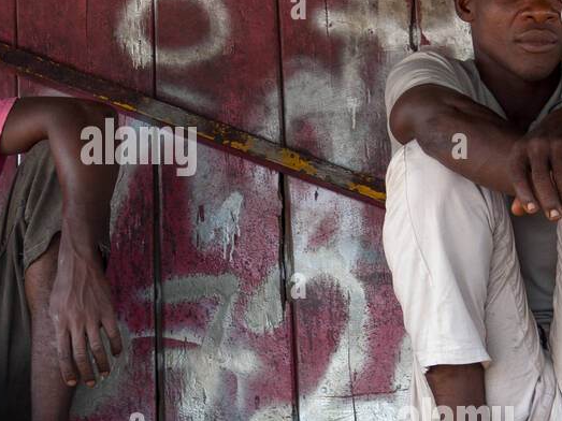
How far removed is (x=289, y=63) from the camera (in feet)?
11.0

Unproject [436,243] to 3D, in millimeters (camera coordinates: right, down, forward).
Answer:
(301, 64, 2446)

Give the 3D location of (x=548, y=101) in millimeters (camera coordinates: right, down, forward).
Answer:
(611, -252, 2918)

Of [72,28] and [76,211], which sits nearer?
[76,211]

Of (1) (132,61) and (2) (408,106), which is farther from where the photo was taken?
(1) (132,61)

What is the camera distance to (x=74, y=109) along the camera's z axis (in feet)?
8.98

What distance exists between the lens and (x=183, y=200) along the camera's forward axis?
3.36 metres

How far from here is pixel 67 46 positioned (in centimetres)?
333

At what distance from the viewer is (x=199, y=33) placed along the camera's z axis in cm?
335

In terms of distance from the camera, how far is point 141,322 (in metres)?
3.34

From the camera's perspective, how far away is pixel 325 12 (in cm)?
336

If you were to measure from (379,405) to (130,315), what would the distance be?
711 mm

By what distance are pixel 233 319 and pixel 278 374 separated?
19cm

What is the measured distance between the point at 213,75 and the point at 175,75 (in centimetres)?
10

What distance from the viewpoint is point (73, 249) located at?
2.60m

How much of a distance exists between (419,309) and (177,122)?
1104mm

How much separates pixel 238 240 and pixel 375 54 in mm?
624

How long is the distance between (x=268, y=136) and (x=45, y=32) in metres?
0.68

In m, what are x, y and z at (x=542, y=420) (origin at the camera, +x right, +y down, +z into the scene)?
(0.52, 0.42, 2.54)

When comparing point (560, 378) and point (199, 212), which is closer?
point (560, 378)

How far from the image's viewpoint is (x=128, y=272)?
334 cm
